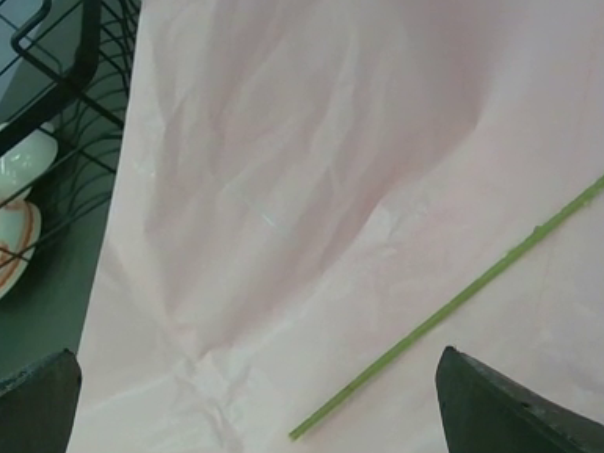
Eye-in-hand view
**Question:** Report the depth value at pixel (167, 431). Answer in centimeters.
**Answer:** 39cm

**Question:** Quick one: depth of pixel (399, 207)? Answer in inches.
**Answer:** 15in

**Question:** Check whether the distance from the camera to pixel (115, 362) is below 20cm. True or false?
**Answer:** false

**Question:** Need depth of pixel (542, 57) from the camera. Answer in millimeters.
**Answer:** 388mm

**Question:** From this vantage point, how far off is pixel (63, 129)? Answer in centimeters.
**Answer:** 64cm

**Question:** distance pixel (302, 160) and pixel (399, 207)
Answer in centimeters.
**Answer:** 7cm

